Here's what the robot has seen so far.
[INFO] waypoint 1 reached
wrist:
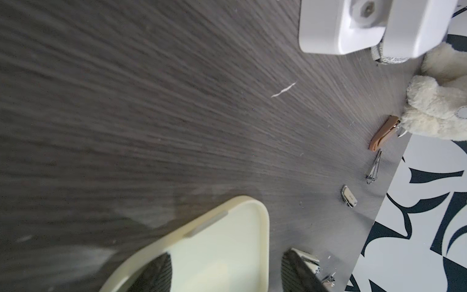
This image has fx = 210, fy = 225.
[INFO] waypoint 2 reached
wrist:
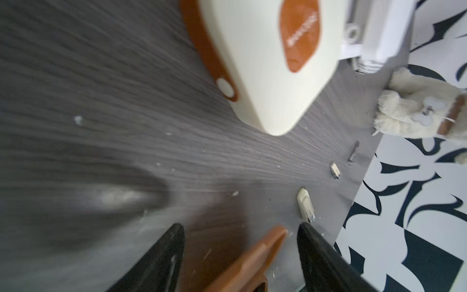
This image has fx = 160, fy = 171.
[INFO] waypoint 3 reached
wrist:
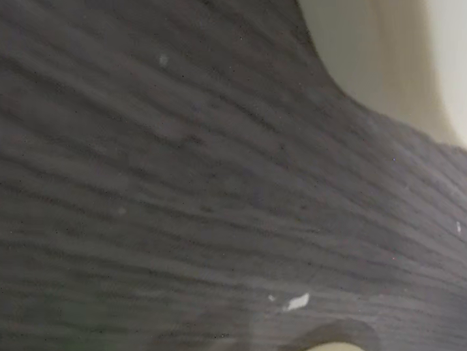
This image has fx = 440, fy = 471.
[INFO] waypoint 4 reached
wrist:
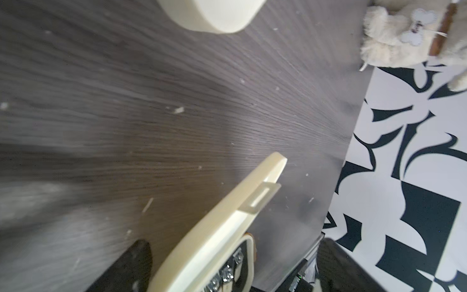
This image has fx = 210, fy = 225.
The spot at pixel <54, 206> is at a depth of 90 millimetres.
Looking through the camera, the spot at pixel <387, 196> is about 686 millimetres away.
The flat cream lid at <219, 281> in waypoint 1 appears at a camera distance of 122 millimetres.
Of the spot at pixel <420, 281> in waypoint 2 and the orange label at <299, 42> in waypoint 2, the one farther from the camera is the spot at pixel <420, 281> in waypoint 2.
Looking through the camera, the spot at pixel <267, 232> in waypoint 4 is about 310 millimetres away.
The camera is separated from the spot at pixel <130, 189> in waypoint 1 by 74 millimetres.
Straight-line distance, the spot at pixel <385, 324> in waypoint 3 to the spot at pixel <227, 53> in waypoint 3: 87 millimetres.
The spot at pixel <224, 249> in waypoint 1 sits 118 millimetres from the camera.
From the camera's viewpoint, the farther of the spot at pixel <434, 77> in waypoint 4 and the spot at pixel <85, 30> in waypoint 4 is the spot at pixel <434, 77> in waypoint 4.
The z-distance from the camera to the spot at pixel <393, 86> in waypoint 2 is 409 millimetres.
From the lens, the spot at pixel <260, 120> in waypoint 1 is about 116 millimetres away.
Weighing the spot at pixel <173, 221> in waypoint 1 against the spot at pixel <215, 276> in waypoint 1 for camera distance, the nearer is the spot at pixel <173, 221> in waypoint 1.
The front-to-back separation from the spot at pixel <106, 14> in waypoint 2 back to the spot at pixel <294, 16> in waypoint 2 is 26 millimetres.
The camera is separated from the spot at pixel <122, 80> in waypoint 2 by 71 millimetres.
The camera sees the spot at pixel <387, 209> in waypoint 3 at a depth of 102 millimetres.
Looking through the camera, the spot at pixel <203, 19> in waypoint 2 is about 66 millimetres away.
